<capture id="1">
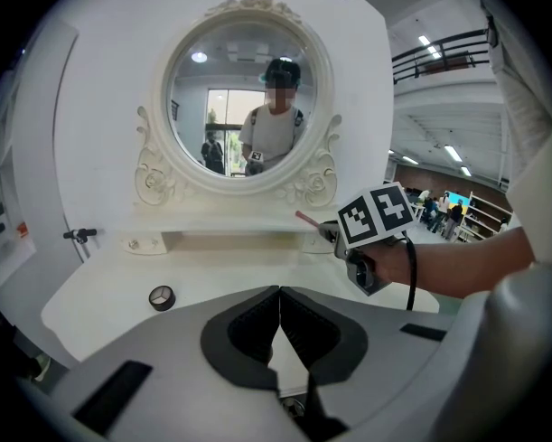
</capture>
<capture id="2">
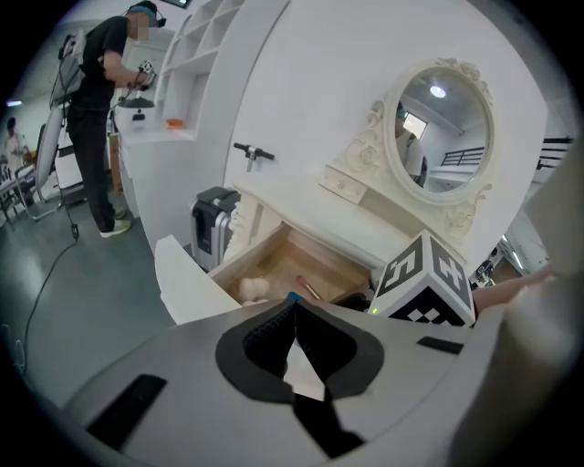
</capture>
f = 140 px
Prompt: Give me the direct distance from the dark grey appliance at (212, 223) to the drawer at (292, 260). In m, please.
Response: Taking depth into account, the dark grey appliance at (212, 223) and the drawer at (292, 260) are 0.393 m apart.

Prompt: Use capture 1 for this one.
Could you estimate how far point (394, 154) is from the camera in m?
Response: Point (394, 154) has a depth from the camera of 3.668 m.

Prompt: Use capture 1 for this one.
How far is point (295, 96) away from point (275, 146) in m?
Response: In the real scene, point (295, 96) and point (275, 146) are separated by 0.177 m, point to point.

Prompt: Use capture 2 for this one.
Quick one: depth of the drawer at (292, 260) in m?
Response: The picture puts the drawer at (292, 260) at a depth of 0.344 m.

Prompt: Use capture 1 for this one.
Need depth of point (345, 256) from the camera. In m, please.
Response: Relative to the camera, point (345, 256) sits at a depth of 0.191 m.

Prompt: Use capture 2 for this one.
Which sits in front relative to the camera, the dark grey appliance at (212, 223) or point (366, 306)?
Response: Of the dark grey appliance at (212, 223) and point (366, 306), nearest the camera position is point (366, 306).

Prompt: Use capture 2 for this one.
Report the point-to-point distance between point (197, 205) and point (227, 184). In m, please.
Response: Going straight from point (197, 205) to point (227, 184) covers 0.481 m.

